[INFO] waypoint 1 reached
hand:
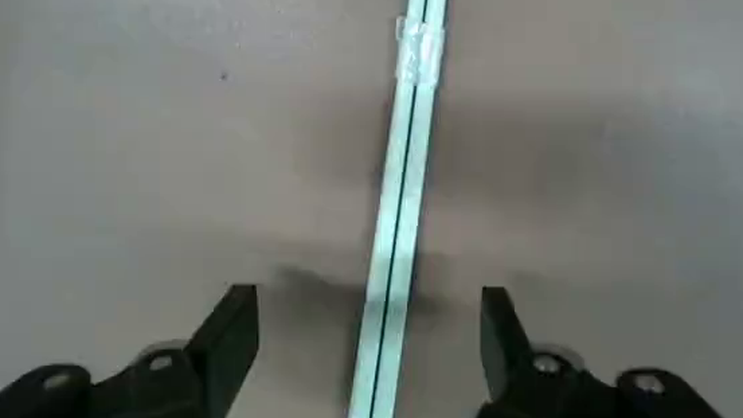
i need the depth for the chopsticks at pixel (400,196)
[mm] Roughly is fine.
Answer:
~173mm.
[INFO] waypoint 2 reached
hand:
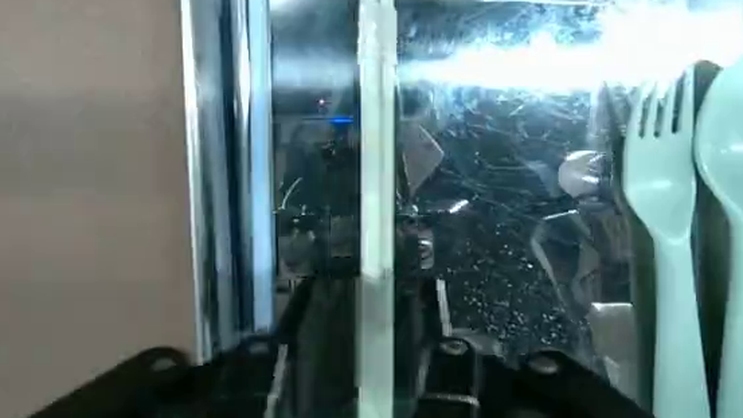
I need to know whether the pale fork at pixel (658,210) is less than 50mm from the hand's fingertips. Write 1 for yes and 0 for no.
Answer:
0
